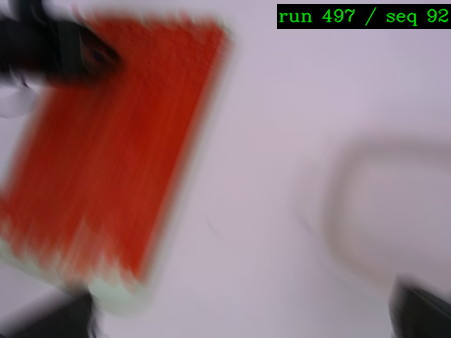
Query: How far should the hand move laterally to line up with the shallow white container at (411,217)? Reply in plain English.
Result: To be in line with the shallow white container at (411,217), the fingertips should slide 15.4 cm to the right.
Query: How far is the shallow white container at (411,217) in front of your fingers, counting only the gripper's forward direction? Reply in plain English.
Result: Projected onto the approach axis, the distance from the fingertips to the shallow white container at (411,217) comes to 17.9 cm.
